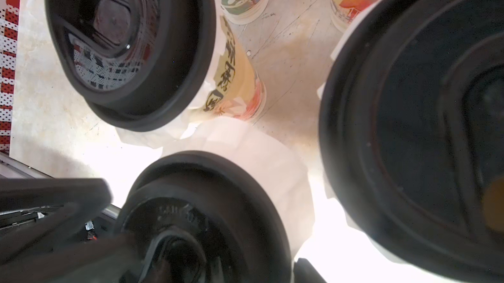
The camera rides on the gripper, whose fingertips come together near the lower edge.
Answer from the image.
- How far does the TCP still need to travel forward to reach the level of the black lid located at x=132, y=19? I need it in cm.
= 3.9
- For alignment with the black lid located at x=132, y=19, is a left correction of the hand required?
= yes
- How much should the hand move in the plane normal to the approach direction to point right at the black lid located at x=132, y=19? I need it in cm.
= left: 4.1, then up: 9.5
